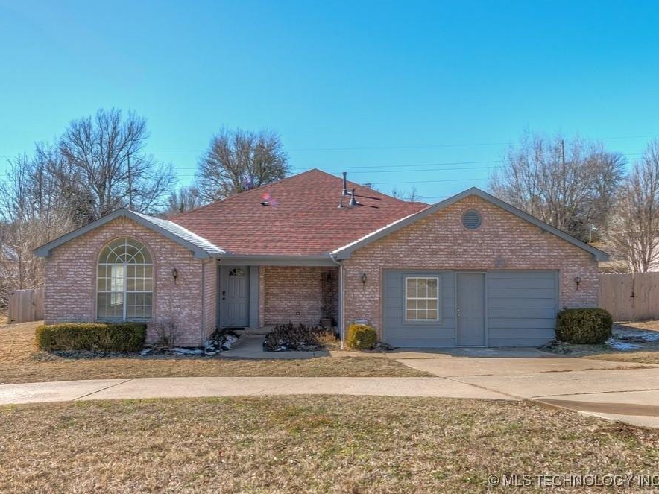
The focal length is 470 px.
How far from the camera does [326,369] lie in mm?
9633

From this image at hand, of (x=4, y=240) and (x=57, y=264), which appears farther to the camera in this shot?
(x=4, y=240)

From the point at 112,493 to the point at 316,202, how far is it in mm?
14886

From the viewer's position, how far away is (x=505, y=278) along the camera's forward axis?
1300cm

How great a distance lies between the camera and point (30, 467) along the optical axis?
458 cm

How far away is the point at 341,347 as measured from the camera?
1236 cm

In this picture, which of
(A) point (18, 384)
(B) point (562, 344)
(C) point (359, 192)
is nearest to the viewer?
(A) point (18, 384)

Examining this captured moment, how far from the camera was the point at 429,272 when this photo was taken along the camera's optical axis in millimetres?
12951

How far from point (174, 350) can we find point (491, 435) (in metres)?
8.58

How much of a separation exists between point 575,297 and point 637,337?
9.46 feet

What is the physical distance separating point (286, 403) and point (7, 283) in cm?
2166

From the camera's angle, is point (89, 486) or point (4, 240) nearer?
point (89, 486)

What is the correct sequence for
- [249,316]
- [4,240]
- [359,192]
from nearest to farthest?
[249,316]
[359,192]
[4,240]

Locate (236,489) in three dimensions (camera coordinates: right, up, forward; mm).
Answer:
(-811, -2123, 4079)

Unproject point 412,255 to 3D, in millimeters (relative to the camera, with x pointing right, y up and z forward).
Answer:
(2286, -247, 12842)

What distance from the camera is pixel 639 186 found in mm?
22864

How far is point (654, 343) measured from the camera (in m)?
13.1

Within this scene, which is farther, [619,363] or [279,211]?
[279,211]

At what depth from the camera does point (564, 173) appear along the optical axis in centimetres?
2943

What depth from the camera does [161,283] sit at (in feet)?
39.6

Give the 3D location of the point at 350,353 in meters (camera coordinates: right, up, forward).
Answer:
(0.52, -2.68, 11.75)

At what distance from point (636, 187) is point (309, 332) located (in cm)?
1900

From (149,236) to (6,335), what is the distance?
6.35 metres
